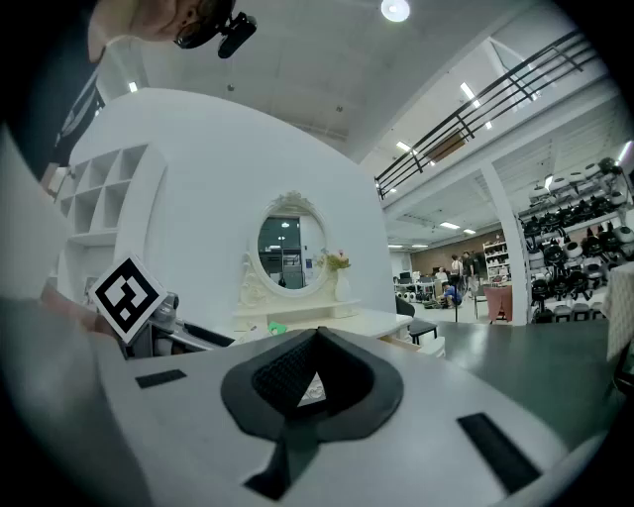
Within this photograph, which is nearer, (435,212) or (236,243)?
(236,243)

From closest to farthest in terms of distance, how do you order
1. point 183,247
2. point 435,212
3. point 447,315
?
point 183,247 → point 447,315 → point 435,212

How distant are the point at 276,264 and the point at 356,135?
508.3 centimetres

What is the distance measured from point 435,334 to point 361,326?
1169 mm

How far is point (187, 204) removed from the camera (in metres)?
0.696

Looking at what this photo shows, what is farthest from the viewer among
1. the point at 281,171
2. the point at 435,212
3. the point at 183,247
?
the point at 435,212

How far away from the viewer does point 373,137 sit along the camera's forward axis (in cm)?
353.5

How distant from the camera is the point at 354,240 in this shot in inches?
44.19

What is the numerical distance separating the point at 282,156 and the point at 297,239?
26.79 inches

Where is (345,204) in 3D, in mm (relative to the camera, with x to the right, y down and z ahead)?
(222, -397, 1169)

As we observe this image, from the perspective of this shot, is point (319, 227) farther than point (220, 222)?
Yes

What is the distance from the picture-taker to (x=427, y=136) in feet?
7.245

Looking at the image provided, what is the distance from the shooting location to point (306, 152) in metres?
1.159

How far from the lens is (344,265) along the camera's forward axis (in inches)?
35.74

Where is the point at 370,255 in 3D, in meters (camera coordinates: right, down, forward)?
(0.428, 0.021, 1.165)

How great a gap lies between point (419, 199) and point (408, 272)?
3.077m

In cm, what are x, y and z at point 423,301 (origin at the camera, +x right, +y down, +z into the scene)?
(348.7, 159.3, 422.1)

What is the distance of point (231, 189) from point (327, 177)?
2.460ft

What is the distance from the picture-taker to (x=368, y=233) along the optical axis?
120.6cm

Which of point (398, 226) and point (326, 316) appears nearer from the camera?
point (326, 316)

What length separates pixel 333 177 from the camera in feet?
3.930

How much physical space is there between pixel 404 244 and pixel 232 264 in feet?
17.464

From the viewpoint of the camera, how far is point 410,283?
4608 millimetres
